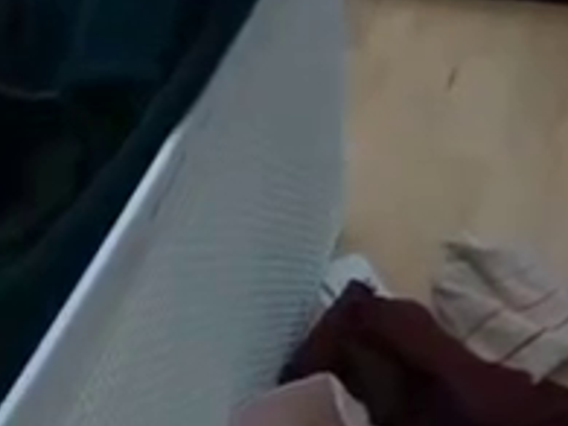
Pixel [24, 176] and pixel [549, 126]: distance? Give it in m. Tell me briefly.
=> Between pixel [24, 176] and pixel [549, 126], the distance is 0.388 m.
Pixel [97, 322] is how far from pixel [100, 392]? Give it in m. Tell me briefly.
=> Going straight from pixel [100, 392] to pixel [97, 322] covers 0.023 m.
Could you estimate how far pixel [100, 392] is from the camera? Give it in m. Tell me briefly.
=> Seen from the camera, pixel [100, 392] lies at a depth of 0.274 m.
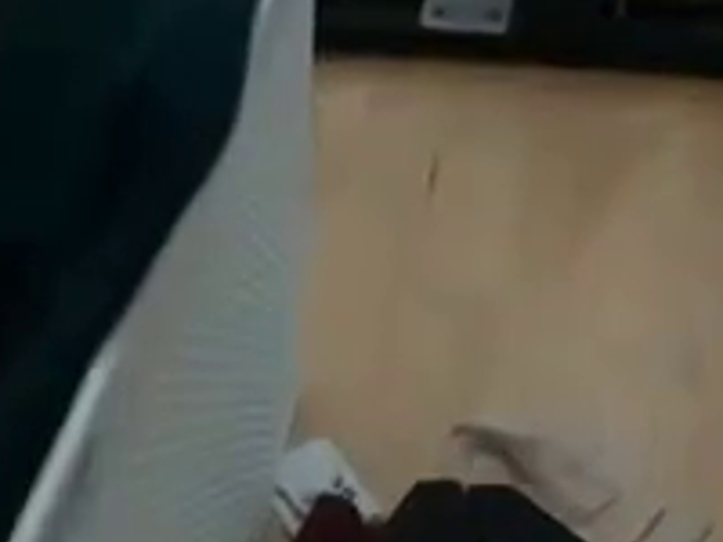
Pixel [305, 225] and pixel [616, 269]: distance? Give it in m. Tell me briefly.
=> Between pixel [305, 225] and pixel [616, 269], the distance is 0.188 m.
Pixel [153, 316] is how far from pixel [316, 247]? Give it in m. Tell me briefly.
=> Going straight from pixel [316, 247] to pixel [153, 316] covers 0.340 m.
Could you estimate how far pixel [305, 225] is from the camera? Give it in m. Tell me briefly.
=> Seen from the camera, pixel [305, 225] lies at a depth of 0.420 m.
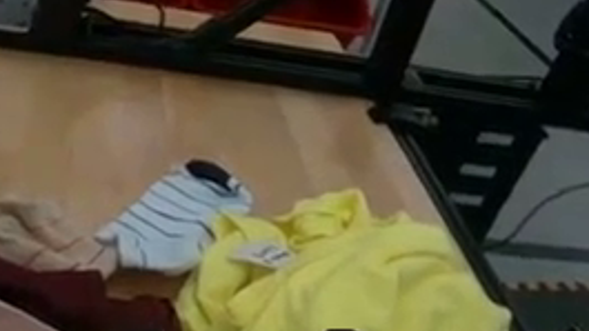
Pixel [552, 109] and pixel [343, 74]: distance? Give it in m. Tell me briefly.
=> Between pixel [552, 109] and pixel [343, 74], the distance is 0.261 m.
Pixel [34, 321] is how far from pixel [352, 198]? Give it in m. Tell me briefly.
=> Going straight from pixel [352, 198] to pixel [34, 321] covers 0.282 m.
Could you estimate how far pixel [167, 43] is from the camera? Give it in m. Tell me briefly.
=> Seen from the camera, pixel [167, 43] lies at a depth of 0.788 m.
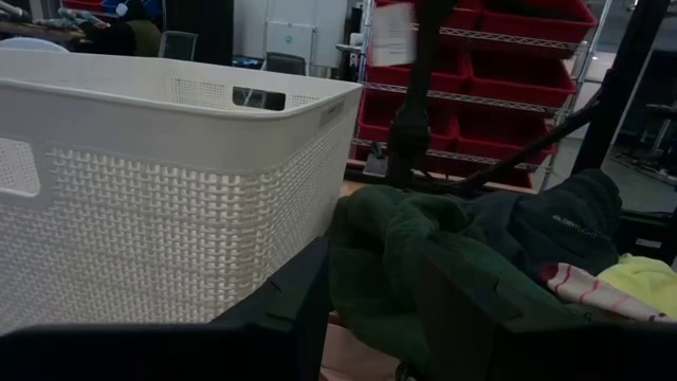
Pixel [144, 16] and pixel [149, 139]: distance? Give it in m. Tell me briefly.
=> Between pixel [144, 16] and pixel [149, 139], the distance is 3.500 m.
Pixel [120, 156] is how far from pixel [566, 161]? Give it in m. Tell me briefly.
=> Going straight from pixel [566, 161] to pixel [120, 156] covers 2.743 m.
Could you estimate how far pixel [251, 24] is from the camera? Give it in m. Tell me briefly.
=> Seen from the camera, pixel [251, 24] lies at a depth of 3.825 m.
